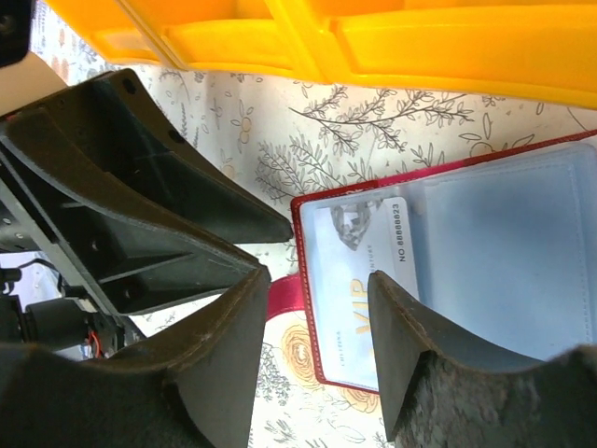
<question>depth check: the pale card at column 358, row 243 vs the point at column 441, row 337, which is farther
Answer in a sentence.</question>
<answer>Comparing the pale card at column 358, row 243 with the point at column 441, row 337, the object at greater depth is the pale card at column 358, row 243.</answer>
<question>From where this photo was taken, how far away is the point at column 18, row 59? Roughly is fine. Answer in a sentence.</question>
<answer>The camera is separated from the point at column 18, row 59 by 19 cm.</answer>
<question>between the point at column 198, row 418 and the point at column 349, row 146 which is further from camera
Answer in a sentence.</question>
<answer>Of the pair the point at column 198, row 418 and the point at column 349, row 146, the one farther out is the point at column 349, row 146.</answer>
<question>camera-to-point at column 388, row 245 minus camera-to-point at column 483, row 245? Roughly is fine. Answer in a sentence.</question>
<answer>The depth of the point at column 388, row 245 minus the depth of the point at column 483, row 245 comes out to 3 cm.</answer>
<question>Find the distance between the point at column 187, row 170 and the camera. Roughly is fine. Answer in a sentence.</question>
<answer>From the lens, the point at column 187, row 170 is about 21 cm away.</answer>
<question>how far is the pale card at column 358, row 243 from the point at column 187, row 170 in real life
Roughly is fine. Answer in a sentence.</question>
<answer>The pale card at column 358, row 243 lies at a distance from the point at column 187, row 170 of about 10 cm.</answer>
<question>how far apart the point at column 18, row 59 and the point at column 349, row 146
Roughly is fine. Answer in a sentence.</question>
<answer>Measured point to point, the point at column 18, row 59 and the point at column 349, row 146 are 15 cm apart.</answer>
<question>If you stretched a string from the point at column 198, row 418 straight to the point at column 441, row 337, how long would it be? Roughly is fine. Answer in a sentence.</question>
<answer>Measured point to point, the point at column 198, row 418 and the point at column 441, row 337 are 5 cm apart.</answer>
